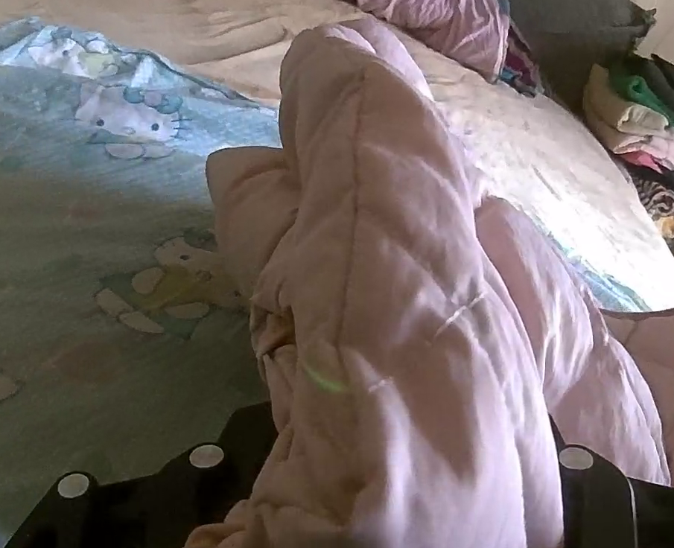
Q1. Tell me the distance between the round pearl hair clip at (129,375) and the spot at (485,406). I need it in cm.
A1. I can't see the round pearl hair clip here.

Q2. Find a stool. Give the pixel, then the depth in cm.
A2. I don't see any stool in this image.

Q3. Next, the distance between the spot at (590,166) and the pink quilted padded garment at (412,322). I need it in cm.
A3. Estimated: 125.7cm.

